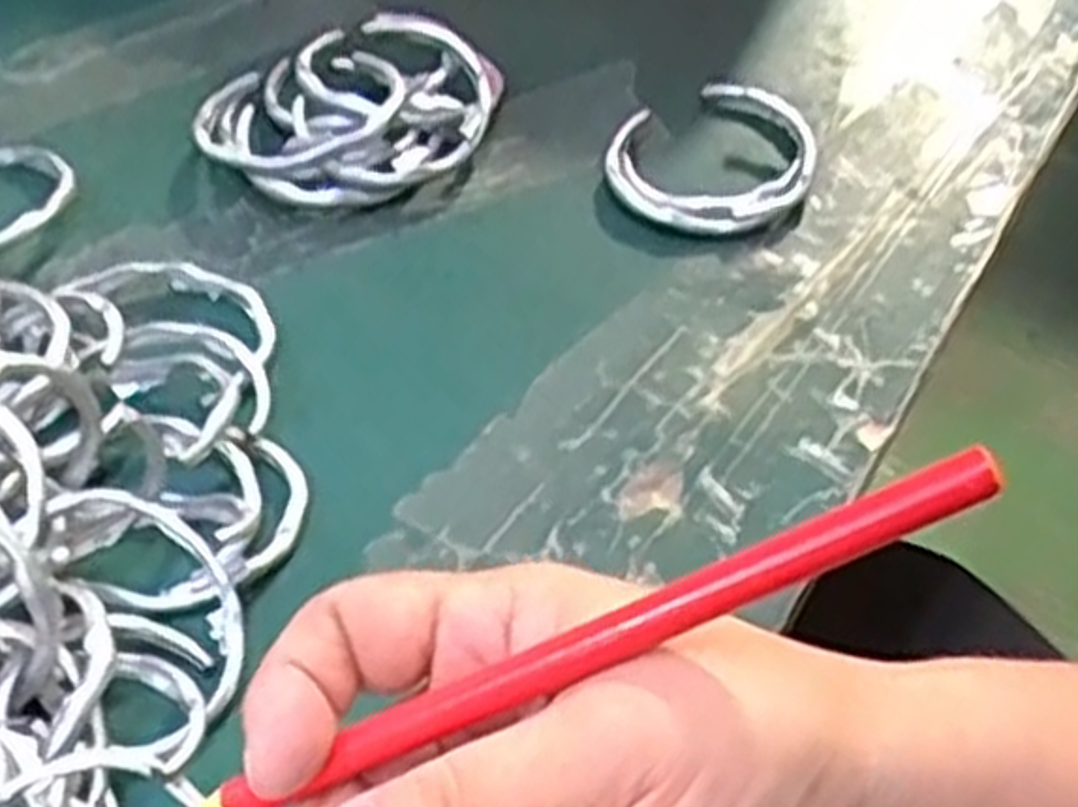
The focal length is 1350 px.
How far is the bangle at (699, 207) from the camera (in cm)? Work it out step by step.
Endpoints: (602, 161), (817, 161)
Physical size ≈ 7.0 cm
Size in pixels = 817 - 602 = 215 px
Distance = focal length * physical size / size in pixels = 1350 * 7.0 / 215 = 44.0 cm
